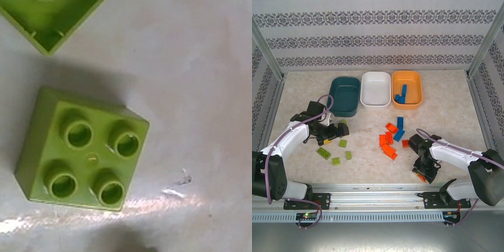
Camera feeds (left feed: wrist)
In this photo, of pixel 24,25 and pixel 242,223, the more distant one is pixel 242,223.
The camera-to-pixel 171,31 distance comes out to 17.0 centimetres.
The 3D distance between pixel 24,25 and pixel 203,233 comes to 11.4 centimetres.
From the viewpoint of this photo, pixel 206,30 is 17.6 centimetres away.
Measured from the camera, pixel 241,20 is 18.0 centimetres away.
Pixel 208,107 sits 18.6 centimetres from the camera.
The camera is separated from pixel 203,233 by 20.3 centimetres.
